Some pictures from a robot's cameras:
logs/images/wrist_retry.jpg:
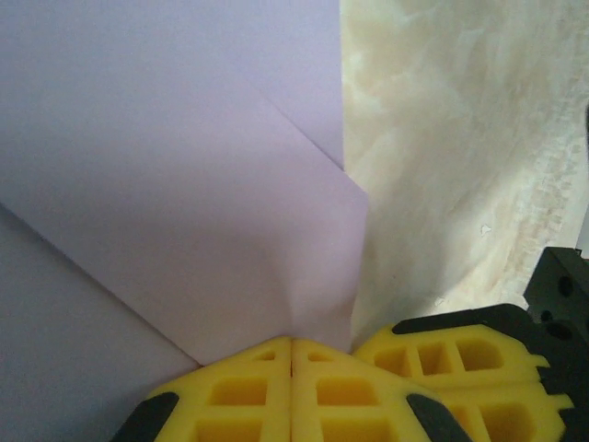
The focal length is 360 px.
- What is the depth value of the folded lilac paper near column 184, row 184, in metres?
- 0.062 meters
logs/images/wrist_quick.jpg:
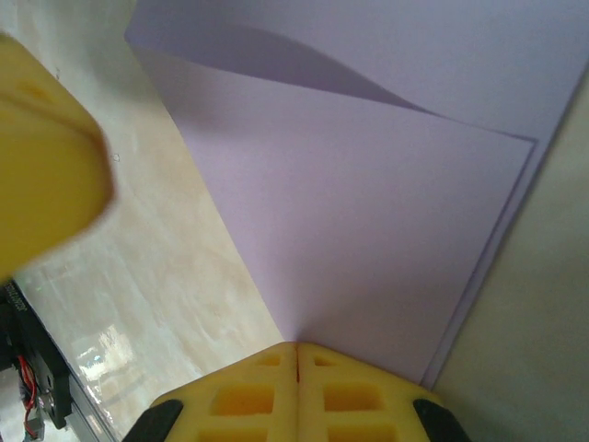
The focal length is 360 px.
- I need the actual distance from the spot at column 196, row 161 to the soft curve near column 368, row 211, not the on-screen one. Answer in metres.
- 0.058 meters
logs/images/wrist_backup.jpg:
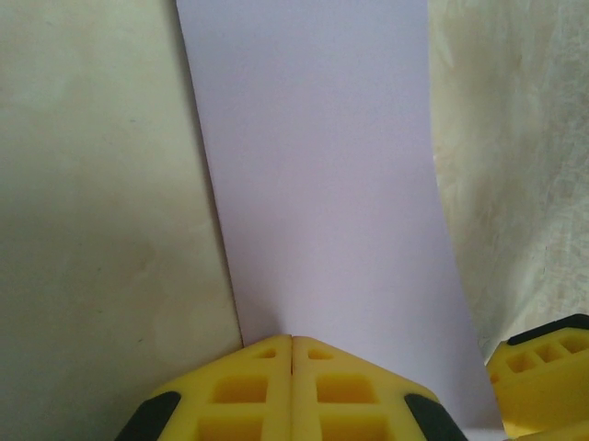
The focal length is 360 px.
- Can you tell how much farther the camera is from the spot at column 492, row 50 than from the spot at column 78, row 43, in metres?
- 0.111 meters
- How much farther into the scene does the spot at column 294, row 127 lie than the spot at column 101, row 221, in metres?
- 0.030 meters
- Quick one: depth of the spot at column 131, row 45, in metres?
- 0.065 meters
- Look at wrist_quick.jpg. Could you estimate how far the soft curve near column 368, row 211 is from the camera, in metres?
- 0.072 meters
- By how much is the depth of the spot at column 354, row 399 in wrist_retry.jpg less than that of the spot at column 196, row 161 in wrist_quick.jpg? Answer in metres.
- 0.033 meters
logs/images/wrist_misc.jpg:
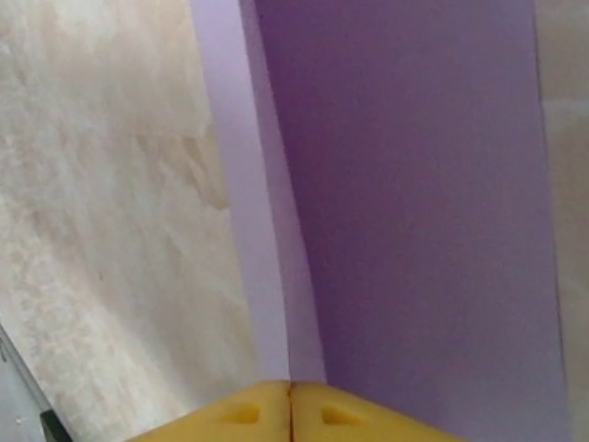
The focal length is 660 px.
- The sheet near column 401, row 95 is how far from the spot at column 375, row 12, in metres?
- 0.015 meters
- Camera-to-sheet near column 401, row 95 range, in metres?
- 0.113 meters
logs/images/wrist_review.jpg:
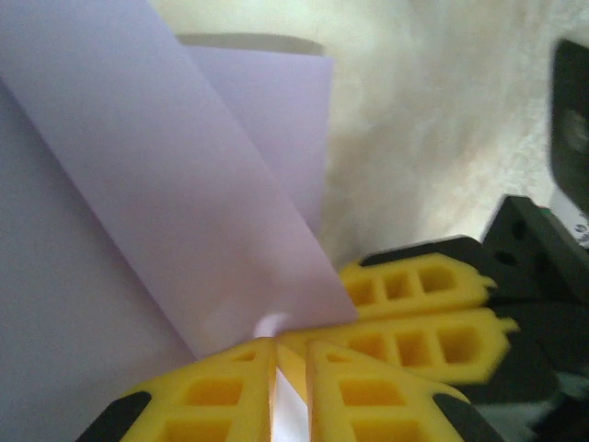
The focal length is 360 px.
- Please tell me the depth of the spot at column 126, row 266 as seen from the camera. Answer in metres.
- 0.072 meters
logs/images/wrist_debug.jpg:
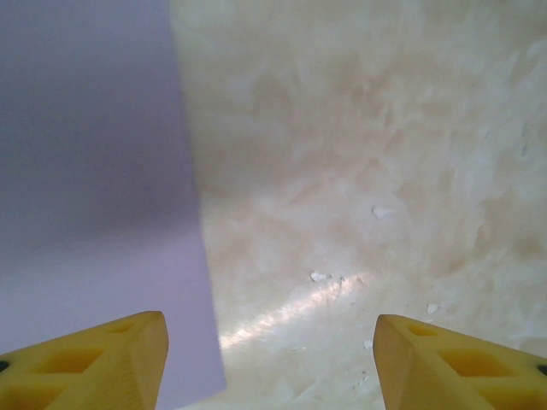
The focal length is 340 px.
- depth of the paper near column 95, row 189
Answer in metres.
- 0.151 meters
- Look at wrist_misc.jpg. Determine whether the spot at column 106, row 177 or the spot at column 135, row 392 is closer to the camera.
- The spot at column 106, row 177
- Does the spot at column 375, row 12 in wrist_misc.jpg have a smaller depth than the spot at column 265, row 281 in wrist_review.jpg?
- No
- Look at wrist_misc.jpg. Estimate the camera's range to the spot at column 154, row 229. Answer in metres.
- 0.235 meters
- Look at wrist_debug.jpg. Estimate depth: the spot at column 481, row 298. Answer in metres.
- 0.220 meters
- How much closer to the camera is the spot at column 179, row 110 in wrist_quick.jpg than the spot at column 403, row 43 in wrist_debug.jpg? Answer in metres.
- 0.083 meters
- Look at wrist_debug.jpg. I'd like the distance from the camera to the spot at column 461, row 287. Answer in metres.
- 0.214 meters
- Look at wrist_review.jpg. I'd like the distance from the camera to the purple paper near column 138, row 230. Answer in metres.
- 0.068 meters
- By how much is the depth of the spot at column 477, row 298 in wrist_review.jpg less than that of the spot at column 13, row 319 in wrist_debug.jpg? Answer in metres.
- 0.047 meters
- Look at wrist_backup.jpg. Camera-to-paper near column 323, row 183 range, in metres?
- 0.103 meters
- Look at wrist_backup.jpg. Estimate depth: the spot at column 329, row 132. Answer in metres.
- 0.103 meters
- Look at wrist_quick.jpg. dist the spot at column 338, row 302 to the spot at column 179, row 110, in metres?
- 0.071 meters
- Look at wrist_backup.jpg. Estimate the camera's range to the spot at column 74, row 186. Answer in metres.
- 0.062 meters
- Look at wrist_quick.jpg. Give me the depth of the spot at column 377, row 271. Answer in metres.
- 0.073 meters
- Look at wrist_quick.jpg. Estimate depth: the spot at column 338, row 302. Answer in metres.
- 0.082 meters
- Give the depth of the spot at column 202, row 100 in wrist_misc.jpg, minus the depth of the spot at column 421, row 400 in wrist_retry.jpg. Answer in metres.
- 0.114 meters
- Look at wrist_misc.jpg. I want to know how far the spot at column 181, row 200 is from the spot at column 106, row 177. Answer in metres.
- 0.069 meters
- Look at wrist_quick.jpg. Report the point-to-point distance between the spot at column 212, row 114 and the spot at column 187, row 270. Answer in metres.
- 0.054 meters
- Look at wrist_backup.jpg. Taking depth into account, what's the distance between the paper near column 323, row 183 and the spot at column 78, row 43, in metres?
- 0.065 meters
